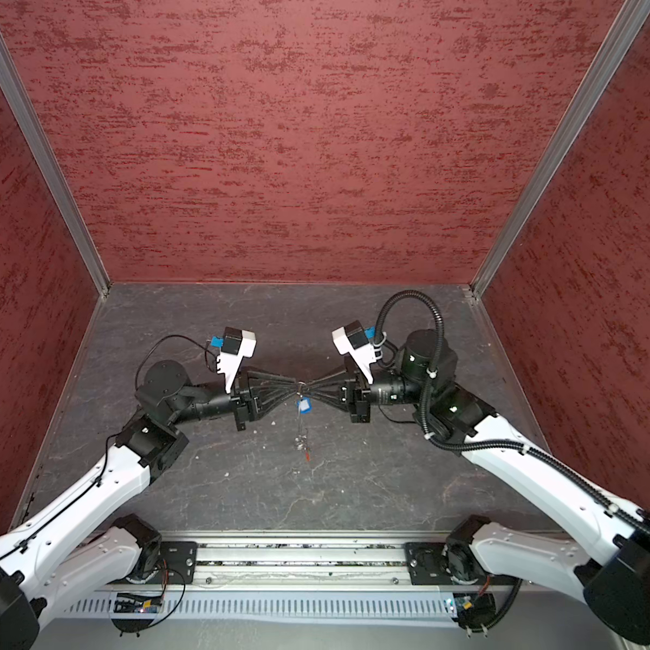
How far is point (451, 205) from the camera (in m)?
1.05
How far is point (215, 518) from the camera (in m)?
0.81
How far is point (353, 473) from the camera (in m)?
0.88
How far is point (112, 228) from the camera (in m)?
1.11
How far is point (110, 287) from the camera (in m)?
1.25
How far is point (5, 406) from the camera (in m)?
0.82
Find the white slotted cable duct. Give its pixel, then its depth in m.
(186, 608), 0.714 m
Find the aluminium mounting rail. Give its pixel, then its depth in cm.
(229, 561), 77.1 cm
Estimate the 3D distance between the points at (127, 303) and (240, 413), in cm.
76.0
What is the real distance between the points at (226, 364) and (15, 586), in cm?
33.2
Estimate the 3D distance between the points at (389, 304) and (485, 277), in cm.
87.6
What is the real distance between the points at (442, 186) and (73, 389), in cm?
109.9
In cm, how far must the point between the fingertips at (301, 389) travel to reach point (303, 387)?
0.8
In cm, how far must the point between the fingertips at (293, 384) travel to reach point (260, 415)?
7.1
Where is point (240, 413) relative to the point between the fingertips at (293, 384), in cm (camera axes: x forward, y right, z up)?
-5.1, -8.1, -3.5
